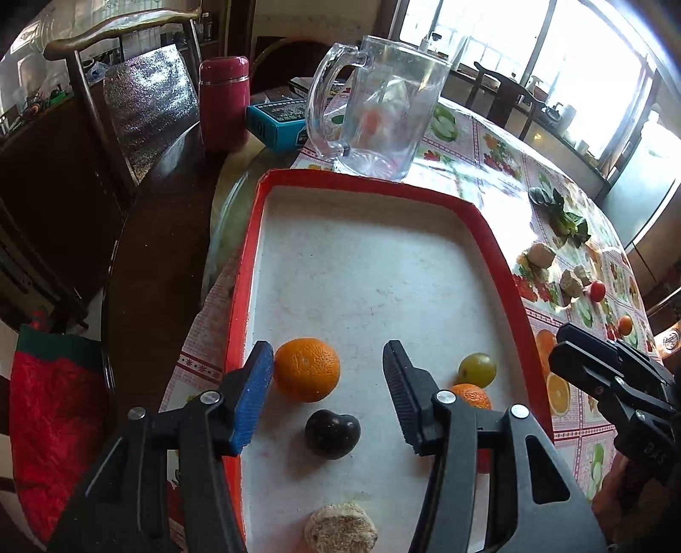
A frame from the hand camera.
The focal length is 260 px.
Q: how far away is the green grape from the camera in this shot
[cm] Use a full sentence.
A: The depth of the green grape is 14.0 centimetres.
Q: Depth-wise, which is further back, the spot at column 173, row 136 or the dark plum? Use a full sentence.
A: Looking at the spot at column 173, row 136 and the dark plum, the one further back is the spot at column 173, row 136.
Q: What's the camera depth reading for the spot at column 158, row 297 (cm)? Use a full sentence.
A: The camera sees the spot at column 158, row 297 at a depth of 18.2 centimetres.
